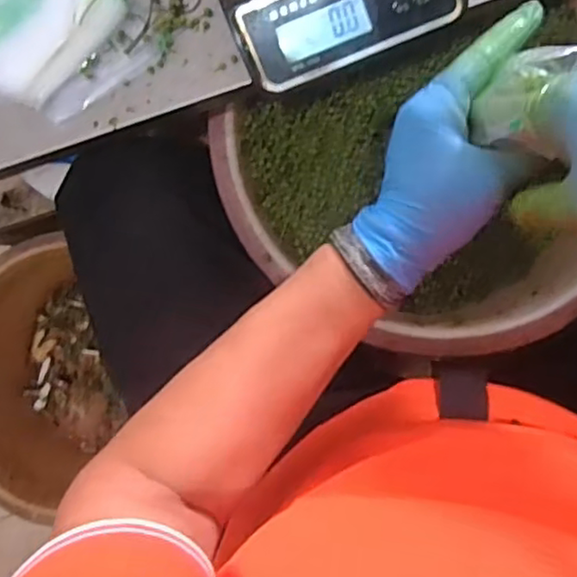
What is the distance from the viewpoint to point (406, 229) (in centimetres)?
35.1

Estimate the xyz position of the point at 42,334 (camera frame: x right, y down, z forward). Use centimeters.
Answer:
(-34.6, 5.7, 96.4)

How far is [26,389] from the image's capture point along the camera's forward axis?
961mm

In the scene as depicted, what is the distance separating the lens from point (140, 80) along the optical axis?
46.0cm

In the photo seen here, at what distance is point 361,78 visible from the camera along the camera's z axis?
52.6cm

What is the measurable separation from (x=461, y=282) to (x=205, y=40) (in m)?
0.30

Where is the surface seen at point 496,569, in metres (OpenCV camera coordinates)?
(0.083, 0.108, 0.271)

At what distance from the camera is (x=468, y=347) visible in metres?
0.51

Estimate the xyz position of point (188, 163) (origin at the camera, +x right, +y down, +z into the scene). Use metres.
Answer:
(-0.079, -0.103, 0.520)

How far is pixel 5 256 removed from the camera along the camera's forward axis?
85.3cm

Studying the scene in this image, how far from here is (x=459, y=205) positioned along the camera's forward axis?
1.126 feet

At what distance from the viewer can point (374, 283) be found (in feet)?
1.16

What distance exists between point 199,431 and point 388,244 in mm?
139

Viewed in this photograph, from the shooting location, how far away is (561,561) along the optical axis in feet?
0.90
